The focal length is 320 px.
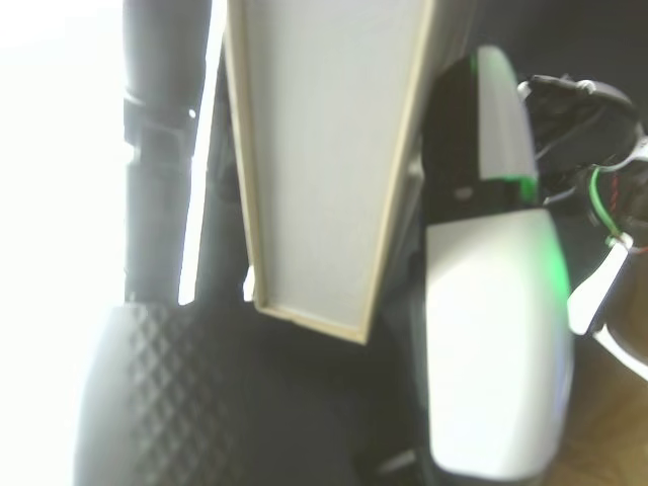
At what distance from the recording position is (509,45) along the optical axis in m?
0.55

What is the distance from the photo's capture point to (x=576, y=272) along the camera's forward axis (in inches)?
20.11

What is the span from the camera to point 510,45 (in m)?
0.54

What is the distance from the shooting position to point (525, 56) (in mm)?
540

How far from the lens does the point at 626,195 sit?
0.41m
